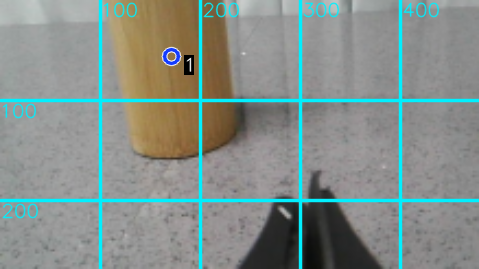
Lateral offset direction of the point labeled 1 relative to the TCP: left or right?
My answer: left.
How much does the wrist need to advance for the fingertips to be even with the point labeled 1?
Around 21.7 cm forward.
